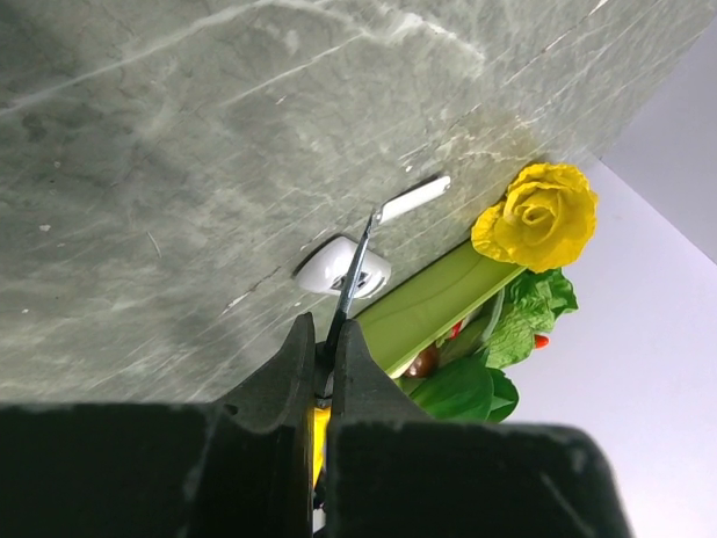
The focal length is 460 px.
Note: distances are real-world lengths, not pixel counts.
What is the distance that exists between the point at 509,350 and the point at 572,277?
346 mm

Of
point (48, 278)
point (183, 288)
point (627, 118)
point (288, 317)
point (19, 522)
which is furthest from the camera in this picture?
point (627, 118)

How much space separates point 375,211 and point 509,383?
0.348 m

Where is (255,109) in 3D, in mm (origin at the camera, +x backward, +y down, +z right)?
(-161, -57, -37)

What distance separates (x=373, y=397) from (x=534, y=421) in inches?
1.99

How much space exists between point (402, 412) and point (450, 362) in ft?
1.866

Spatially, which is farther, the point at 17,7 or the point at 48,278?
the point at 48,278

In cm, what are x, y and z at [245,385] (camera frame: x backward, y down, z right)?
(-8.6, 2.2, -2.2)

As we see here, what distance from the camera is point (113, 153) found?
0.446 ft

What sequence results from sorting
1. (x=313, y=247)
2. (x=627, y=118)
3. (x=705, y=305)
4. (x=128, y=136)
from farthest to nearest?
(x=705, y=305) → (x=627, y=118) → (x=313, y=247) → (x=128, y=136)

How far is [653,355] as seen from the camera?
814 millimetres

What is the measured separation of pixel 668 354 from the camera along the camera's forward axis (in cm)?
81.0

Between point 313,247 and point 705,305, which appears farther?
point 705,305

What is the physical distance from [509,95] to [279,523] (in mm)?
312

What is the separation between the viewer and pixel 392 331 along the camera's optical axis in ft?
1.708

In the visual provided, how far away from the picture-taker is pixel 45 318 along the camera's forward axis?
0.575ft

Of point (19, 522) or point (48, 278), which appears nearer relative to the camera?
point (19, 522)

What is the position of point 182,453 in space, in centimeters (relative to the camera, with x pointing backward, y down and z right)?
(-3.1, 1.3, -1.2)

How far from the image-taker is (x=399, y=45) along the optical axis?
0.186m

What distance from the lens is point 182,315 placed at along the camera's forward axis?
25.1 centimetres

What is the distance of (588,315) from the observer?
847 mm

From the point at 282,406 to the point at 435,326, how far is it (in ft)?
1.505

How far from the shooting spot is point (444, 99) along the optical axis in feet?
0.823
